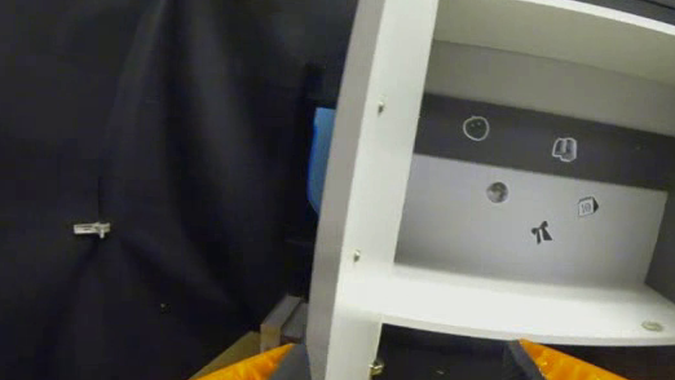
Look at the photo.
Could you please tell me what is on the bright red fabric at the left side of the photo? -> The fabric is black, with a small metallic-looking piece on it.
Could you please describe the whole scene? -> A white shelving unit, seen at a tilt, fills the right side of the photo, with several small sticker-like pictures on its back panel. Dark fabric covers the left side, with a bit of something blue visible beside the unit. Orange gripper parts show along the bottom edge.
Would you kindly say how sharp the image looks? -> Somewhat soft and grainy, without fine detail.
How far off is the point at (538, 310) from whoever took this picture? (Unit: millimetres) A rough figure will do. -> ~510 millimeters
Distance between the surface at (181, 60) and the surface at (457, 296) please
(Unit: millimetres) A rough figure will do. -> ~816 millimeters
